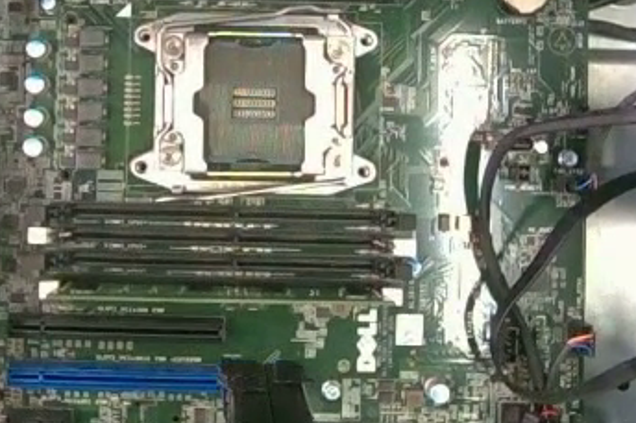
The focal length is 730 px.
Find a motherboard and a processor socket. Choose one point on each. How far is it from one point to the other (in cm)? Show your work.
Motherboard: pixel (176, 135), depth ≈ 30.9 cm
Processor socket: pixel (254, 95), depth ≈ 31.1 cm
Offset in the image plane ≈ 3.7 cm
Depth offset = 31.1 - 30.9 = 0.2 cm
Straight-line distance = √(offset in the image plane² + depth offset²) = √(3.7² + 0.2²) = 3.7 cm
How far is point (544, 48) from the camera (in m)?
0.31
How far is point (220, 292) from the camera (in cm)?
31.1
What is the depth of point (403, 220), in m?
0.30
